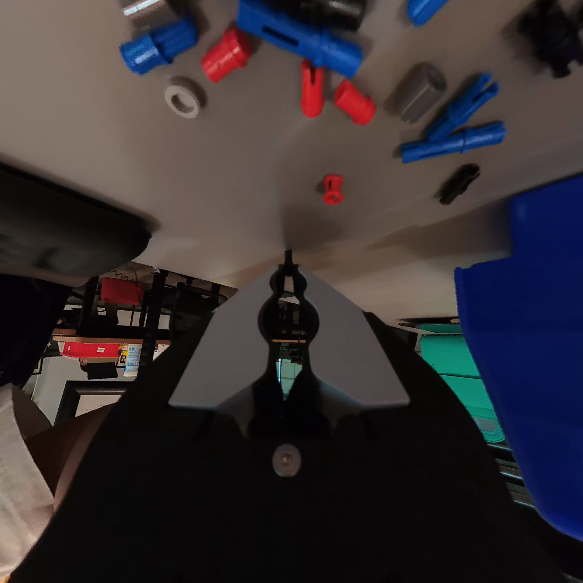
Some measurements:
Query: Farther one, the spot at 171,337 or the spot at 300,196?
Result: spot at 171,337
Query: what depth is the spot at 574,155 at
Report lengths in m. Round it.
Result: 0.07
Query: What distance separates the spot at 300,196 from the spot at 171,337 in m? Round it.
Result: 1.74
